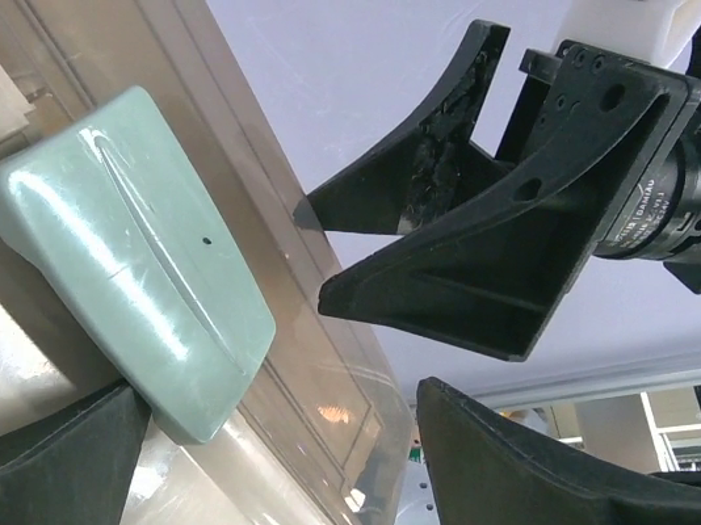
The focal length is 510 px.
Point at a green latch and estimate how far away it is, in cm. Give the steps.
Pixel: (130, 251)
Endpoints: (55, 136), (229, 415)
Span in the image = √((229 - 55)² + (415 - 136)²) = 329 px
True span ≈ 8.4 cm
Depth = focal length · true span / span in the image = 510 · 8.4 / 329 = 13.0 cm
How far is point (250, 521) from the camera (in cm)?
18.7
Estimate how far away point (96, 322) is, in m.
0.115
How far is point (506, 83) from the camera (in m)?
0.487
